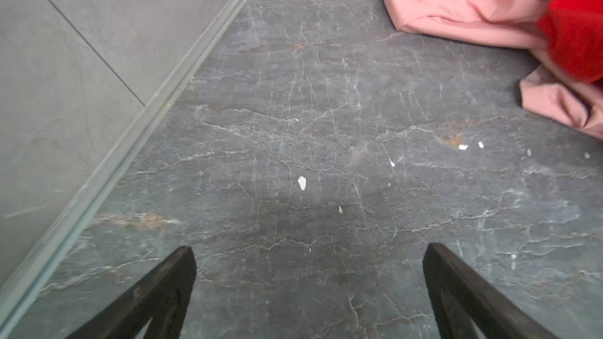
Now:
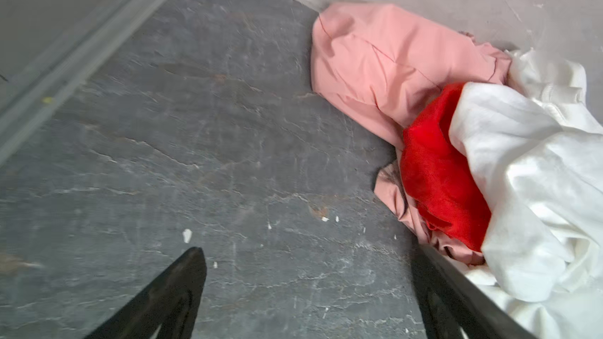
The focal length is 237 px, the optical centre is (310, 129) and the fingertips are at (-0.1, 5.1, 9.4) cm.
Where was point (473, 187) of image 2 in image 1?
out of view
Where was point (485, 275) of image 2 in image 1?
out of view
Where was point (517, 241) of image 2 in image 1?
out of view
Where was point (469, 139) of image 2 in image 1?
out of view
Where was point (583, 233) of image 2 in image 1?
out of view
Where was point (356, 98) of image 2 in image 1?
[453, 17]
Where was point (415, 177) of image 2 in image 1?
[591, 47]
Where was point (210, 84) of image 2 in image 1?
[292, 52]
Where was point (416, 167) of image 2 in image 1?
[588, 32]
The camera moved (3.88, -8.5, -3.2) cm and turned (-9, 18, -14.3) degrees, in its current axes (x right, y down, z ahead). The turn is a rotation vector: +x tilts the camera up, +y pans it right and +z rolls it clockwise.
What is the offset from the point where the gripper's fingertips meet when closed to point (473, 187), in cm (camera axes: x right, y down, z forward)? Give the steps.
Same point in image 1: out of view, so can't triangulate
Estimated depth ≈ 23.0 cm
Right of the camera ≈ 15.9 cm
Down from the camera ≈ 5.3 cm
Offset = (right, down, depth) - fingertips = (15.9, 5.3, 23.0) - (-0.1, 5.1, 9.4) = (16.0, 0.2, 13.6) cm
Between the fingers? no
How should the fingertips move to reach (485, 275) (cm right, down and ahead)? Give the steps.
Same point in image 1: out of view, so can't triangulate
Estimated depth ≈ 21.1 cm
Right of the camera ≈ 15.6 cm
Down from the camera ≈ 12.2 cm
Offset = (right, down, depth) - fingertips = (15.6, 12.2, 21.1) - (-0.1, 5.1, 9.4) = (15.7, 7.1, 11.7) cm
Between the fingers? no
